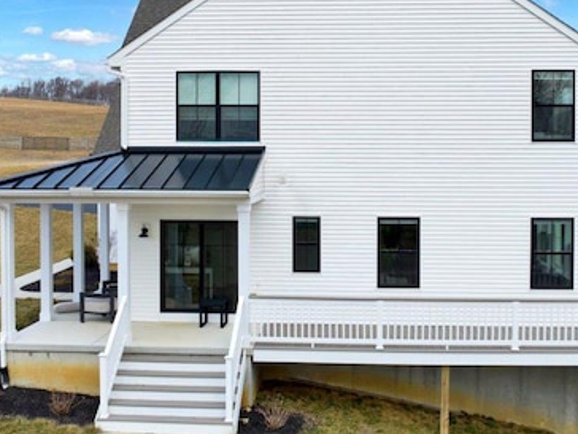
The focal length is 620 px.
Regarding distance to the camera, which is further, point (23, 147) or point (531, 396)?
point (23, 147)

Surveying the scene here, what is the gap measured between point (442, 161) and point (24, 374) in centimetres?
915

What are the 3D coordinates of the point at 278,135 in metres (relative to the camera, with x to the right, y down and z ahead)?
(-0.22, -1.75, 13.29)

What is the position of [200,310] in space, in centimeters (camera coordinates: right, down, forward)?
(-179, 190, 1304)

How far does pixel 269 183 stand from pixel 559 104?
250 inches

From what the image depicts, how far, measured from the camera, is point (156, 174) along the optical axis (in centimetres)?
1236

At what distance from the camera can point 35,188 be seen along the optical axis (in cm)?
1172

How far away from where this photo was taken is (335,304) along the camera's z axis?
12600 millimetres

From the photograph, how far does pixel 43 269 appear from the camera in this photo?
13.2 meters

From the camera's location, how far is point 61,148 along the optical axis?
55228mm

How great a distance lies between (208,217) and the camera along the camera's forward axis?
43.6 feet

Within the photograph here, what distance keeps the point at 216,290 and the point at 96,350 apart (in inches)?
109

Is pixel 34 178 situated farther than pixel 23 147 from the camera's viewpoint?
No

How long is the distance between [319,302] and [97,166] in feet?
17.4

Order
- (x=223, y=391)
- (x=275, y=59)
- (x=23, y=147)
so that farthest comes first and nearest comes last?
(x=23, y=147) > (x=275, y=59) > (x=223, y=391)

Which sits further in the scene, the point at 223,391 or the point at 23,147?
the point at 23,147

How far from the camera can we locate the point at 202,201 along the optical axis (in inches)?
464

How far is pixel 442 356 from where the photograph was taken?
37.4 ft

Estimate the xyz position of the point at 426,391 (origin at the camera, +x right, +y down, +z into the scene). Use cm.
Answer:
(288, 363, 1316)

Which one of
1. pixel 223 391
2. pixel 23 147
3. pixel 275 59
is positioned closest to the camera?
pixel 223 391

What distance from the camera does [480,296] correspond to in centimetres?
1296

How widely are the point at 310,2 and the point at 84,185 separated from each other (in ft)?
19.4

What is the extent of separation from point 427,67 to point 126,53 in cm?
648
